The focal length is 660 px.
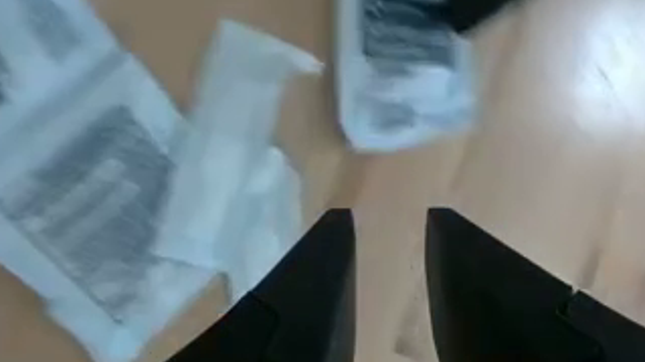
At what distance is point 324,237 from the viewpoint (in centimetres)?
9.3

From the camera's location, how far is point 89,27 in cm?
14.8

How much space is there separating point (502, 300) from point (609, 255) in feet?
0.693

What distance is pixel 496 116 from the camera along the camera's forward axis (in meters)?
0.221

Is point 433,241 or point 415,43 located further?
point 415,43

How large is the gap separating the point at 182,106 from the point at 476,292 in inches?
4.02

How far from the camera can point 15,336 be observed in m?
0.147

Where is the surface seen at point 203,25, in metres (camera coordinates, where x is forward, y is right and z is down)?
(0.163, -0.030, -0.039)

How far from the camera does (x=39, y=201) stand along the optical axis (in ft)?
0.479

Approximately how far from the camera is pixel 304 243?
9.1cm

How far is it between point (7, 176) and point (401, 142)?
0.108 meters

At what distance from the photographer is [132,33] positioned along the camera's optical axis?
0.154 m

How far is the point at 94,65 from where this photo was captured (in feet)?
0.489

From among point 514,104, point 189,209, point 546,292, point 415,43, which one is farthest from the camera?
point 514,104

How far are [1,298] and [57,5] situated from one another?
0.212 feet

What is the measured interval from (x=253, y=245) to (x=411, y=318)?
0.062m

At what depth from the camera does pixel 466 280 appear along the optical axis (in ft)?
0.275

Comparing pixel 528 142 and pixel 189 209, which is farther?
pixel 528 142

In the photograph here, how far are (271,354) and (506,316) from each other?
0.026 m

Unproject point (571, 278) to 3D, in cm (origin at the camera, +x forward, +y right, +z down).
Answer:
(25.0, 9.5, 3.7)

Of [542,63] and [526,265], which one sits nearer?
[526,265]

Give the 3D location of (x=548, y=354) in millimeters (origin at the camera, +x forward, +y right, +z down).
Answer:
(63, 21, 16)

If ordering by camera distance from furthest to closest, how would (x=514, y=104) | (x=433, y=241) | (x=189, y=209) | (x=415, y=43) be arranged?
(x=514, y=104), (x=415, y=43), (x=189, y=209), (x=433, y=241)
